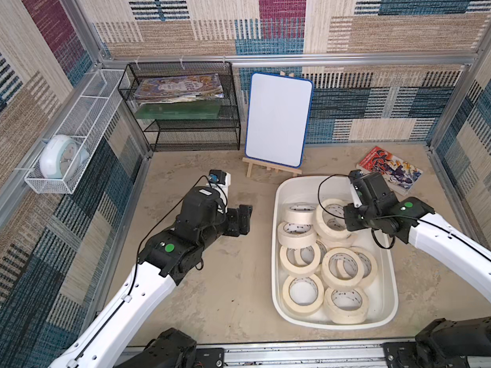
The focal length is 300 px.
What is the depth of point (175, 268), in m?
0.48
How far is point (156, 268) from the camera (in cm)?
47.9
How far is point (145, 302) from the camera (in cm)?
44.6
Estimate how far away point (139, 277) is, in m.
0.47
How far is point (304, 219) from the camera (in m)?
0.88
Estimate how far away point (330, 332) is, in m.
0.80
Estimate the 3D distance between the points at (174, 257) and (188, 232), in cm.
5.9
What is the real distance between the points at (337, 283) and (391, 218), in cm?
30.9
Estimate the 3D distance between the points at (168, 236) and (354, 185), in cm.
39.5
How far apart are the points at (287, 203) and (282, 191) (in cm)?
6.7
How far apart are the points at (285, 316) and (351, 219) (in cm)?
28.9
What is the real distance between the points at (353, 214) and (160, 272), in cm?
46.5
